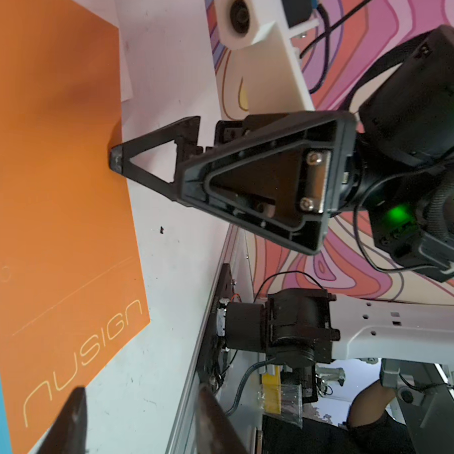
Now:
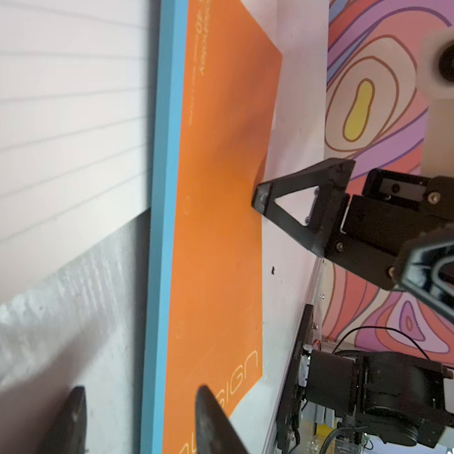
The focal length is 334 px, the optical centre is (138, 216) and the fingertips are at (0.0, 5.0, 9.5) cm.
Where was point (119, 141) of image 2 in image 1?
out of view
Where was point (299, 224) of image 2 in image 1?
[162, 180]
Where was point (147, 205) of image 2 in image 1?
out of view
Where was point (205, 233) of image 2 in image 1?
[36, 190]
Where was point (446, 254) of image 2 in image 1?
[213, 169]
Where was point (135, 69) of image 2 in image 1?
out of view
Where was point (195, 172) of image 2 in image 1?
out of view
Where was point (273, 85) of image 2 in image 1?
[112, 55]
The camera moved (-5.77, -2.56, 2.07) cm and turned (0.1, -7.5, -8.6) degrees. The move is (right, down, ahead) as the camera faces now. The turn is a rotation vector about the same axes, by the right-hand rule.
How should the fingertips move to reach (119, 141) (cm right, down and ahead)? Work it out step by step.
In image 1: out of view, so can't triangulate
Depth by eye ~ 9.7 cm
Right of the camera ~ -0.6 cm
Down from the camera ~ -2.0 cm
Offset = (right, down, depth) - fingertips = (-0.6, -2.0, 9.7) - (0.0, 5.0, 9.5) = (-0.6, -7.0, 0.2) cm
Would closing now pinch that exact spot? no
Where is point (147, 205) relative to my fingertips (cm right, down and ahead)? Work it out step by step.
In image 1: out of view, so can't triangulate
Depth by eye ~ 11.5 cm
Right of the camera = (x - centre x) * depth / focal length = (147 - 138) * 11.5 / 334 = 0.3 cm
Down from the camera = (y - centre y) * depth / focal length = (205 - 216) * 11.5 / 334 = -0.4 cm
Offset = (right, down, depth) - fingertips = (0.3, -0.4, 11.5) - (0.0, 5.0, 9.5) = (0.3, -5.4, 2.0) cm
Would closing now pinch that exact spot? no
